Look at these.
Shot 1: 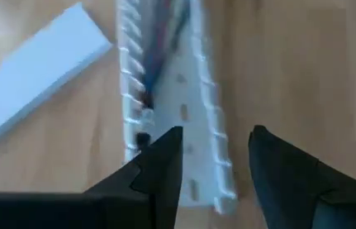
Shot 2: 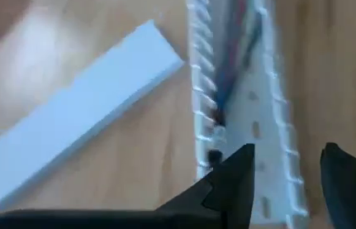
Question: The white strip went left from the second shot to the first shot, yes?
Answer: yes

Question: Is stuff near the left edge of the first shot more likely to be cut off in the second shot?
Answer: no

